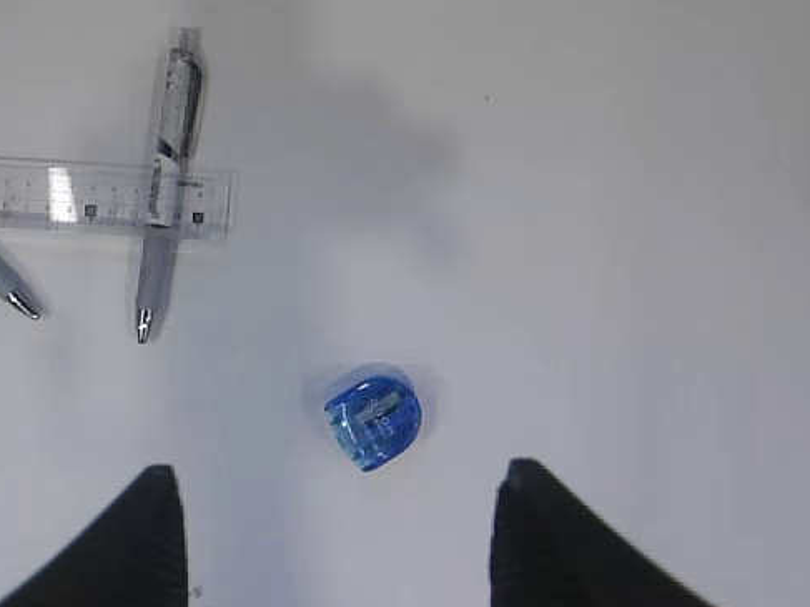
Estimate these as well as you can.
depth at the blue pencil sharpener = 14.3 inches
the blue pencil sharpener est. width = 1.6 inches
